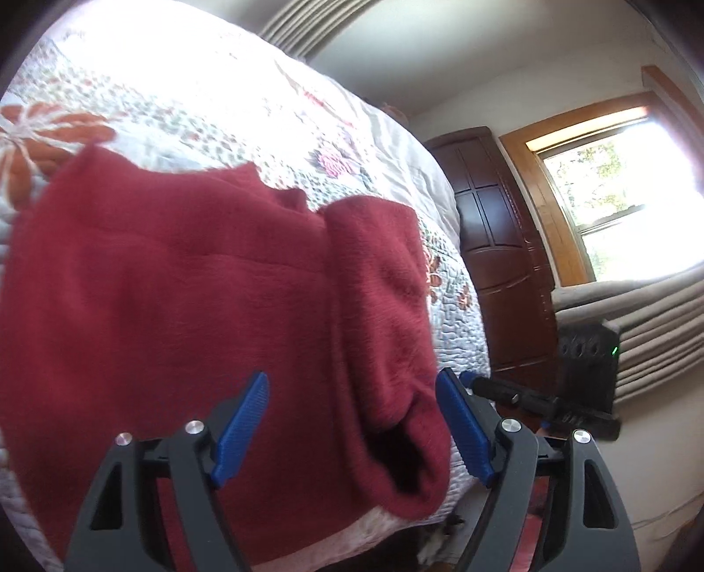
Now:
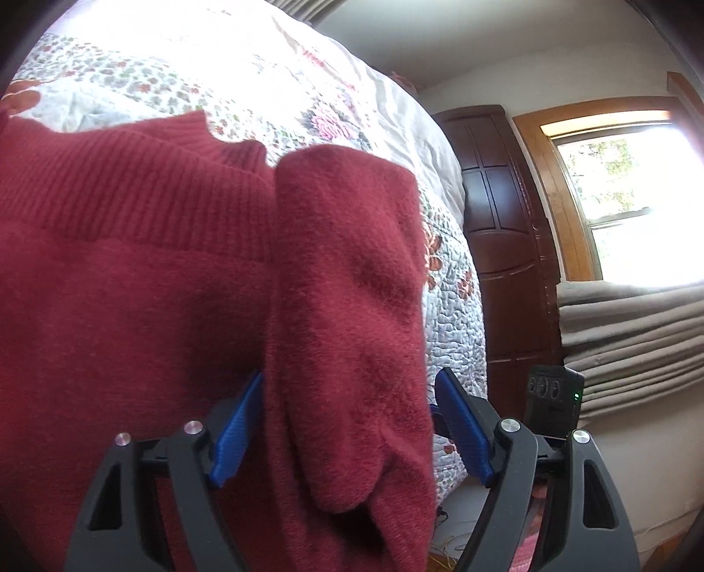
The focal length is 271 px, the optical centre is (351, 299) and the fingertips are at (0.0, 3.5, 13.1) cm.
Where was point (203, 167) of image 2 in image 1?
[275, 210]
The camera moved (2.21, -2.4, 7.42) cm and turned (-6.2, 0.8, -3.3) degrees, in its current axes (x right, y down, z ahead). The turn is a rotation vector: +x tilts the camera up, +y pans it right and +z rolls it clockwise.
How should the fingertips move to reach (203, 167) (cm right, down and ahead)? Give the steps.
Match in image 1: (275, 210)
Lens distortion: too large to triangulate
Depth ≈ 12.7 cm
Right of the camera ≈ -8.6 cm
Down from the camera ≈ -7.7 cm
From the fingertips = (right, down, depth) - fingertips = (-8.6, -7.7, 12.7) - (0.0, 3.5, 13.1) = (-8.6, -11.2, -0.4) cm
If I closed now, would that point be between the fingertips? no
